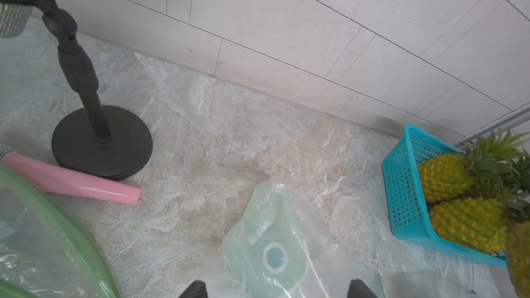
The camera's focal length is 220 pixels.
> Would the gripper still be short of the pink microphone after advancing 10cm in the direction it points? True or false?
true
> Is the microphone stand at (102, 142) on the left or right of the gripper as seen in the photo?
left
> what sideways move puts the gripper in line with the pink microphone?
left: 24.3cm
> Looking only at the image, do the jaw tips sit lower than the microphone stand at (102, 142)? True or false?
true
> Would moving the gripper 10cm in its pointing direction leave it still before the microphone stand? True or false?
true
